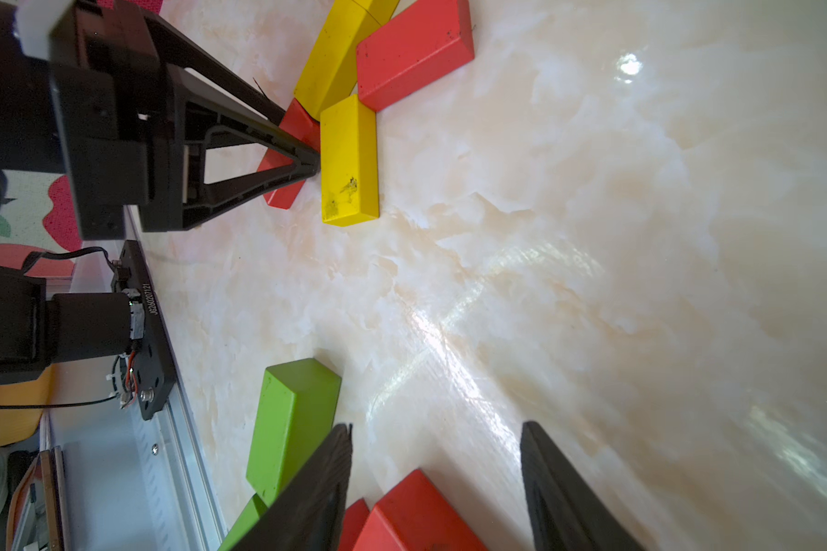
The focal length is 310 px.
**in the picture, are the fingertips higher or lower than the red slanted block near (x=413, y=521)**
higher

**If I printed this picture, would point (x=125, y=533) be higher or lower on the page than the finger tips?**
lower

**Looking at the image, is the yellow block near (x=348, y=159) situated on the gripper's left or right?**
left

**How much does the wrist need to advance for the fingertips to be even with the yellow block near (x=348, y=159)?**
approx. 10.5 centimeters

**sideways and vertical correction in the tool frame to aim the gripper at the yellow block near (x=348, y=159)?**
left: 4.5 centimeters; up: 6.2 centimeters

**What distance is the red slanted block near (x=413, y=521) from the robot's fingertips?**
approx. 5.2 centimeters

